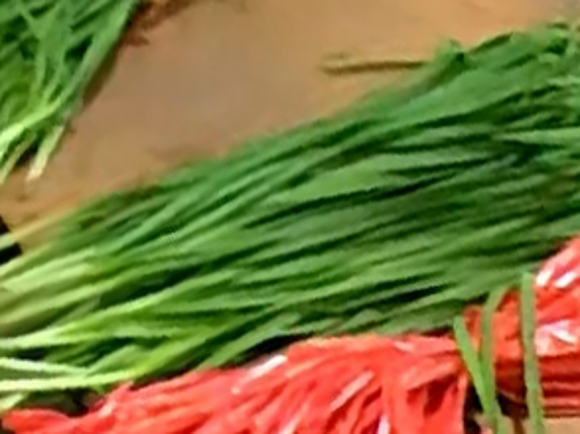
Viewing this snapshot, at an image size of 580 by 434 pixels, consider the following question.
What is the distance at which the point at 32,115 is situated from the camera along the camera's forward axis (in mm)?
899

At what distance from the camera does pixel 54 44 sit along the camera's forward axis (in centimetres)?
94.8

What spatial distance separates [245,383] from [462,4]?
517mm

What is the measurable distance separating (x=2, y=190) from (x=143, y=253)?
0.193m

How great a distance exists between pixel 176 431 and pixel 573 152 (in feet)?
1.113

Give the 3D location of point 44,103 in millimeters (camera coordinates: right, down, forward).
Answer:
(-155, -72, 899)

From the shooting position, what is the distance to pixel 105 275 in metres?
0.711

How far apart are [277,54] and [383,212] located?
31.4 centimetres

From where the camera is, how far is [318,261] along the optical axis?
0.709 metres

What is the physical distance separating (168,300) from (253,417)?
14.4cm

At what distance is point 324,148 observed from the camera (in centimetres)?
76.8

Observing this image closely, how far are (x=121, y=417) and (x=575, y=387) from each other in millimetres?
203

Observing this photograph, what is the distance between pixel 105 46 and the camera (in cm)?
99.5

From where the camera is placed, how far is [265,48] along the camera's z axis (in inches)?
40.65

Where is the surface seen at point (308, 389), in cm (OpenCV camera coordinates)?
(0.8, 7.0, 56.3)

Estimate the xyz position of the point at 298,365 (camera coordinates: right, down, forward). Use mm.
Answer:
(4, 62, 579)

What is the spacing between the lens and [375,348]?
1.909 feet

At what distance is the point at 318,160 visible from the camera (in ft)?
2.516
